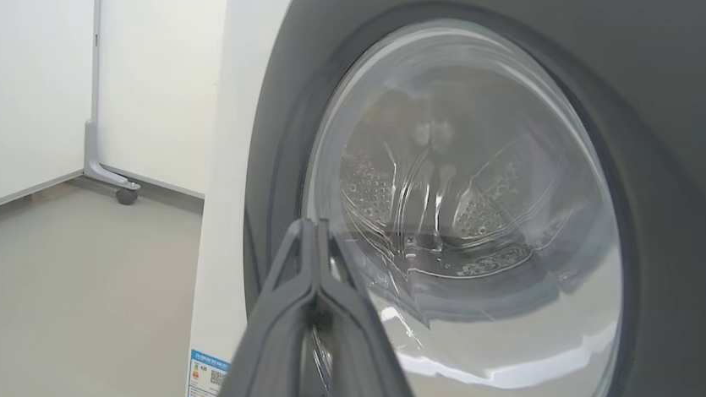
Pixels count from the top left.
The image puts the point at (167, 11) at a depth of 101.6 centimetres.
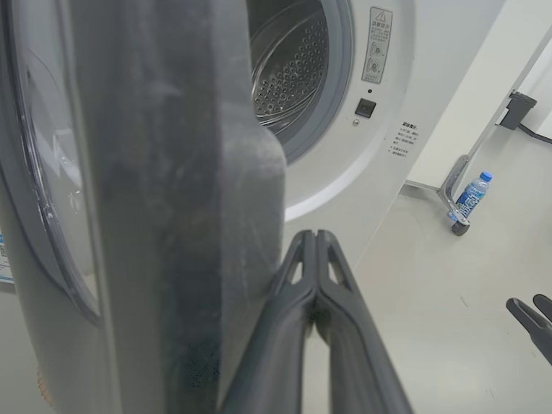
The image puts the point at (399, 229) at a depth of 112.3 centimetres.
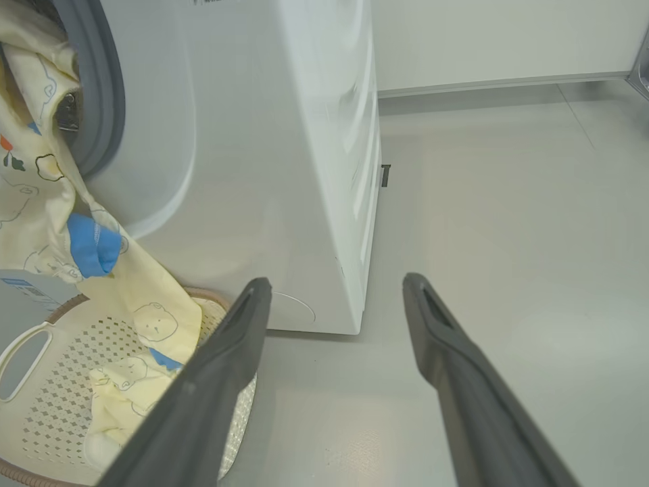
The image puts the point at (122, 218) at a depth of 38.3 centimetres.
